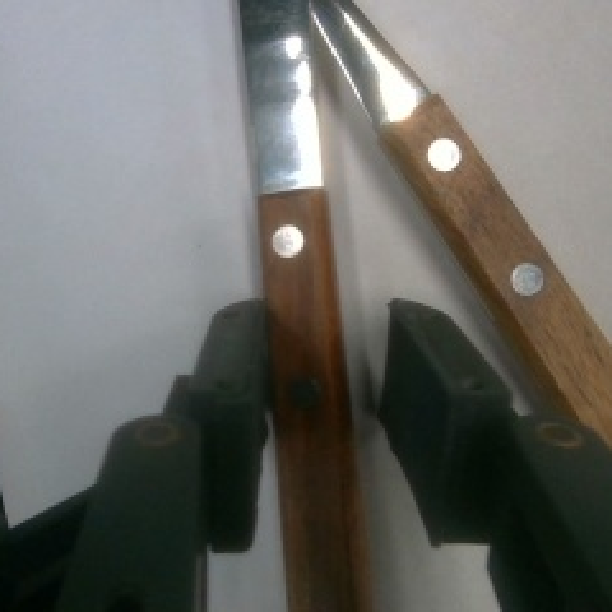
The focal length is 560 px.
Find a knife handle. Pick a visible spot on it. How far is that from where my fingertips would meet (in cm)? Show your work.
Where the fingertips would meet: pixel (321, 338), depth: about 11.2 cm
Knife handle: pixel (582, 378), depth: about 9.9 cm
Forward = object depth - fingertip depth = 9.9 - 11.2 = -1.3 cm
Right of the fingertips: about 4.6 cm
Down from the fingertips: about 0.7 cm
Total distance = sqrt(forward^2 + right^2 + down^2) = sqrt((-1.3)^2 + 4.6^2 + 0.7^2) = 4.8 cm
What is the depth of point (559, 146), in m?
0.111
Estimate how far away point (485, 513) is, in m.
0.071
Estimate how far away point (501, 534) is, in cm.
6.7
